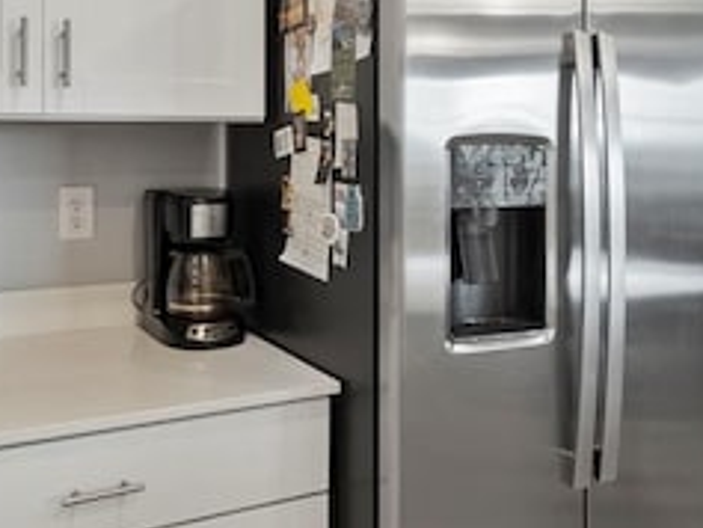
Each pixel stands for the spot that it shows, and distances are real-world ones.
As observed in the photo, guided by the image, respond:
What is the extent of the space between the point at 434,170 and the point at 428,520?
23.4 inches

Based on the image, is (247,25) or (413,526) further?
(247,25)

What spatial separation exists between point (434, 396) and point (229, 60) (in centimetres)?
83

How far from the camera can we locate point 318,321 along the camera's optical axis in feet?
5.83

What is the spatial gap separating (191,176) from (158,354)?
1.64 ft

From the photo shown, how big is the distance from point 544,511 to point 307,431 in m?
0.45

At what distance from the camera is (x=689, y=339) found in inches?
72.5

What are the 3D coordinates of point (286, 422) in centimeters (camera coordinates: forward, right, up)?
(168, -12, -28)

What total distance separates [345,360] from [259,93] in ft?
2.02

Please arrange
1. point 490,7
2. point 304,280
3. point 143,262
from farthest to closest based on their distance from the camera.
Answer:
point 143,262
point 304,280
point 490,7

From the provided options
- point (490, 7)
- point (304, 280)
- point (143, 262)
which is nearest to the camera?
point (490, 7)

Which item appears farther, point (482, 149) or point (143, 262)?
point (143, 262)

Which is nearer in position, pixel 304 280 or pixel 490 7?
pixel 490 7

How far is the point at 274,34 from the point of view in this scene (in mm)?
1922

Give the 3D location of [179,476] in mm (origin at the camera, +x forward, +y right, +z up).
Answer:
(1591, -292, -351)

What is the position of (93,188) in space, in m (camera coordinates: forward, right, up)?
(2.10, -0.60, 0.18)

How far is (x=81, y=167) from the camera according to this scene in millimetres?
2085

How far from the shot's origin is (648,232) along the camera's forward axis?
175 centimetres

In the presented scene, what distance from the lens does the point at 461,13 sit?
1.51 meters

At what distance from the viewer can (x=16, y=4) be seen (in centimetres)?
168

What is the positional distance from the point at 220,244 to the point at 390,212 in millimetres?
549

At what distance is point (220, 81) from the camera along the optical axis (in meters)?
1.88

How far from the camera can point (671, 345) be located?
182cm
